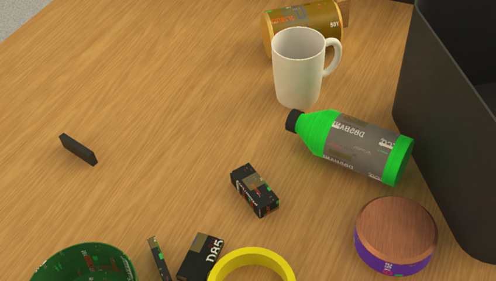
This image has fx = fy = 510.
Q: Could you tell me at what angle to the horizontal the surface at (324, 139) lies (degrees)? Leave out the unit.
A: 55
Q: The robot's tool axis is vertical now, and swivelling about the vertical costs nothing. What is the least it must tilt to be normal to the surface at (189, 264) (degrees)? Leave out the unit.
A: 0
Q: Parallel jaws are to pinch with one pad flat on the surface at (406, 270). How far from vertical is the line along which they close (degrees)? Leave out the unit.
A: 90
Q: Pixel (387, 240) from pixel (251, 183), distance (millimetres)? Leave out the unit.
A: 168
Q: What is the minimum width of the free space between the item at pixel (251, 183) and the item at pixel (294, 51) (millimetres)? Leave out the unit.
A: 124
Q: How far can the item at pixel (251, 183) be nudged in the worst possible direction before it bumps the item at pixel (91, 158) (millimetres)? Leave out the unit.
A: 181
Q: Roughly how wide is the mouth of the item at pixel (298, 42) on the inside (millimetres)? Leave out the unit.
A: 68
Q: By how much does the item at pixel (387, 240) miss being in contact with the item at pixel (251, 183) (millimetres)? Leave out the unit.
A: 91
